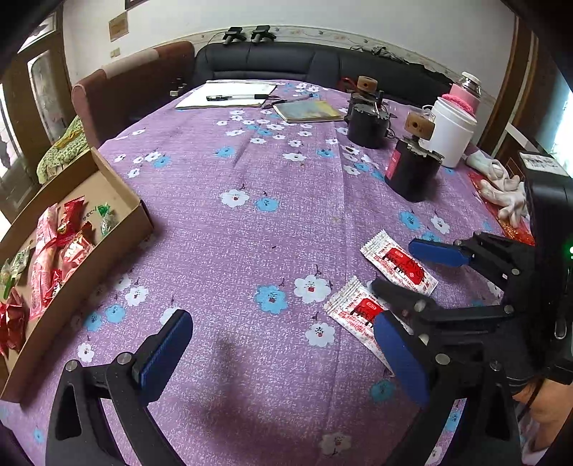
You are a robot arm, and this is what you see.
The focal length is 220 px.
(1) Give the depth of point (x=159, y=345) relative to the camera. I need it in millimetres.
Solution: Roughly 74 mm from the viewpoint.
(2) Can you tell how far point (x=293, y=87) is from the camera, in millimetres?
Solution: Approximately 431 mm.
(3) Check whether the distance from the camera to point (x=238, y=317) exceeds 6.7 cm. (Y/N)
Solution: Y
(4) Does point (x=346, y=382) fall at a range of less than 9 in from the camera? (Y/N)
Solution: Y
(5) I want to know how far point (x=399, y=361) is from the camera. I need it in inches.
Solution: Roughly 3.0 in.
